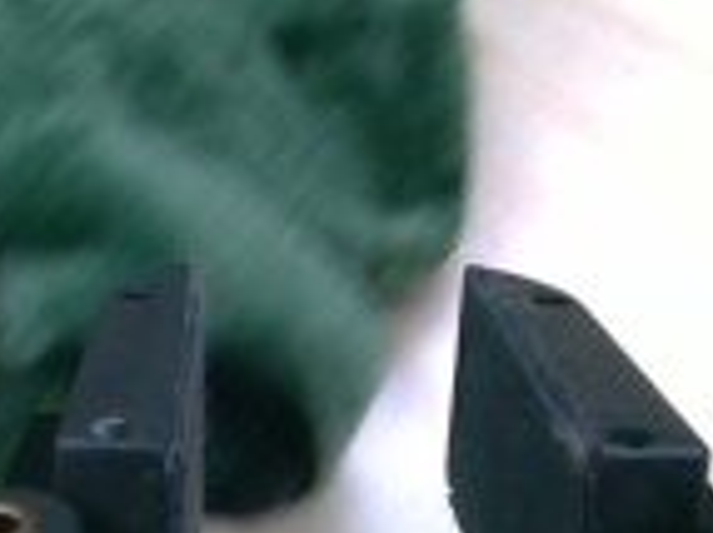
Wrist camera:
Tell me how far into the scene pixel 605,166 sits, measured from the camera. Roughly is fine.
About 22 centimetres.
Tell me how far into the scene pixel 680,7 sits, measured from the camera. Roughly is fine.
About 24 centimetres.
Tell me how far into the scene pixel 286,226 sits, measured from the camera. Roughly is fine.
About 17 centimetres.
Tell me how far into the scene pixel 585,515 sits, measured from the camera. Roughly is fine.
About 7 centimetres.
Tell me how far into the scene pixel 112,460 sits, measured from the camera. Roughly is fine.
About 7 centimetres.
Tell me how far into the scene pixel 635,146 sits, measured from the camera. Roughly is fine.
About 22 centimetres.
